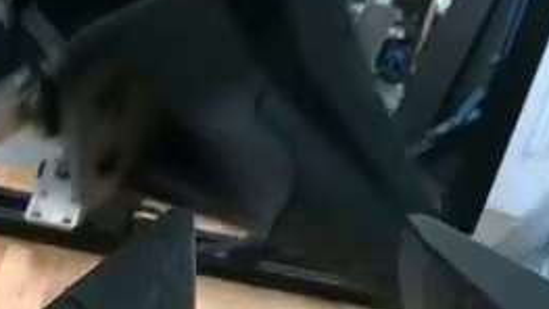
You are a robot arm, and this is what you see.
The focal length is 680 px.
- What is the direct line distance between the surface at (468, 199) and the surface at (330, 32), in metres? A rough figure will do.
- Around 0.65 m, point to point.
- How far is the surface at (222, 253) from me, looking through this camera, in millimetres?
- Estimated at 711 mm.
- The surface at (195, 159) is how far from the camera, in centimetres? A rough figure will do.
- 14 cm, roughly.
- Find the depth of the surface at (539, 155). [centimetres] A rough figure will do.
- 400 cm.
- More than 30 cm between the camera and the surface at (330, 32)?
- nope
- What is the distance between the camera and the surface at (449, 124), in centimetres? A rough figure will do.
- Estimated at 74 cm.
